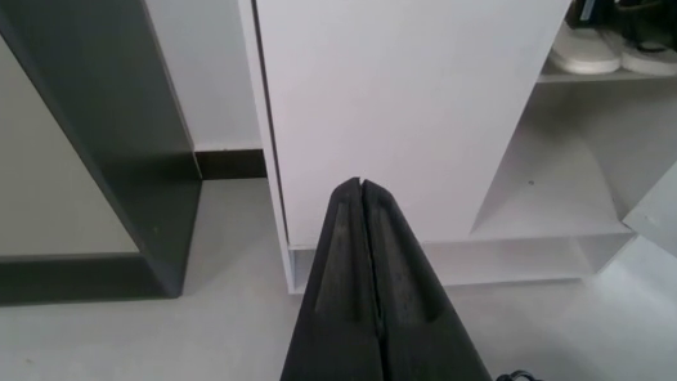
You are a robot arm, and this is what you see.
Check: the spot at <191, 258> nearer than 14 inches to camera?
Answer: No.
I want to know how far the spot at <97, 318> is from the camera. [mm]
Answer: 682 millimeters.
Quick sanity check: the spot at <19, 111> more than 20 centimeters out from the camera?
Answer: Yes.
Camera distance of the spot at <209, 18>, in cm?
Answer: 64.9 centimeters.
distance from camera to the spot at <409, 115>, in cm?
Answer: 44.6 centimeters.
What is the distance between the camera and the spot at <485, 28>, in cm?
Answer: 38.1 centimeters.
